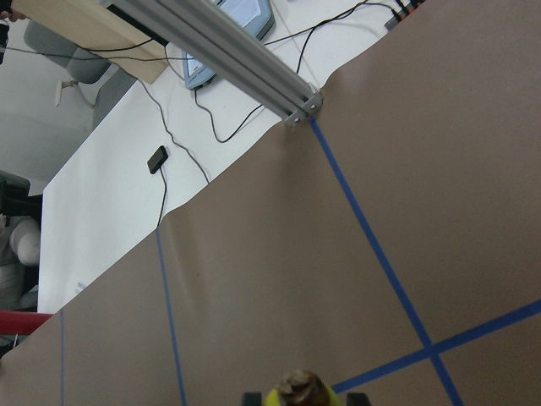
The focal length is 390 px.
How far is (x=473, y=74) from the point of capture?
457 millimetres

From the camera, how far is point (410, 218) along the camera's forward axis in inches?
18.08

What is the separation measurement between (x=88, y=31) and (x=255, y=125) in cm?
59.6

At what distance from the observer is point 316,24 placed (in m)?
0.81

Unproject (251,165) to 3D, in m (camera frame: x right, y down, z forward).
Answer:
(-0.033, -0.061, 0.661)

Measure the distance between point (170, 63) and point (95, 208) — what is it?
1.659ft

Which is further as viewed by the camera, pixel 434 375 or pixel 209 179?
pixel 209 179

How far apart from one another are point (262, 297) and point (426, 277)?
0.781ft

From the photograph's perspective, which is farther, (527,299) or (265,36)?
(265,36)

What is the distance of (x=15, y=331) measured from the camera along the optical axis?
1.10 m

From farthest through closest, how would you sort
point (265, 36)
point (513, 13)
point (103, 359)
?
point (265, 36) → point (103, 359) → point (513, 13)

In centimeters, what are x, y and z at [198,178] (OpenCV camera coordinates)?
(-17.3, -5.6, 93.1)

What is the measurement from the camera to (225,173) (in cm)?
69.9

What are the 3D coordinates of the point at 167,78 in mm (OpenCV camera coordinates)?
(-306, -367, 1159)

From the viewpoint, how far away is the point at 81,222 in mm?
1271

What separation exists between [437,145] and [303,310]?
269 millimetres

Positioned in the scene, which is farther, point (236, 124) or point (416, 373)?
point (236, 124)

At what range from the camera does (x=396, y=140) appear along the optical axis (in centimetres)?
49.8

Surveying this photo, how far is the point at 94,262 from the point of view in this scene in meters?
1.15

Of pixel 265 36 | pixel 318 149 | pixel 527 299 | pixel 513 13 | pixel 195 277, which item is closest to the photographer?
pixel 527 299

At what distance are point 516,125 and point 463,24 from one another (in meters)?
0.16

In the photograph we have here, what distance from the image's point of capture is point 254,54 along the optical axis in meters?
0.49

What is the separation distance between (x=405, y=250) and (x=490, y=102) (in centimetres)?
19.1
